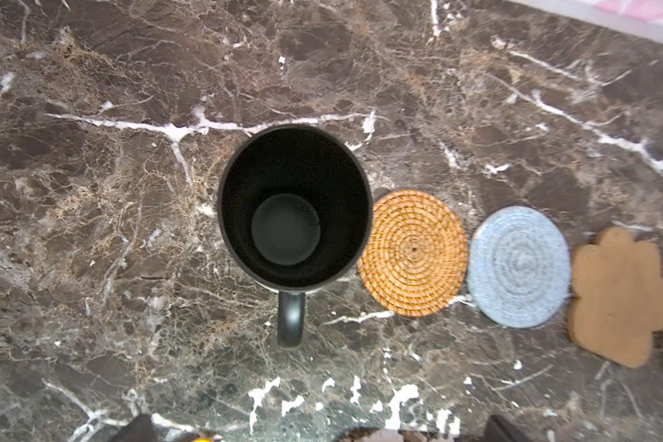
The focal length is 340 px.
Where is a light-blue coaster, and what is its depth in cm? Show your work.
Location: (519, 270)
Edge pixels: (514, 327), (525, 207)
Apparent size = sqrt((525 - 514)^2 + (327 - 207)^2) = 121 px
Physical size: about 10.7 cm
Depth = focal length * physical size / apparent size = 340 * 10.7 / 121 = 30.1 cm
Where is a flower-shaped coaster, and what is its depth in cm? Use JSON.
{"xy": [624, 298], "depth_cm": 33.6}
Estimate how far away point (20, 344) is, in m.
0.259
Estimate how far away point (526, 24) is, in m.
0.359
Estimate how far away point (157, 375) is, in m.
0.271
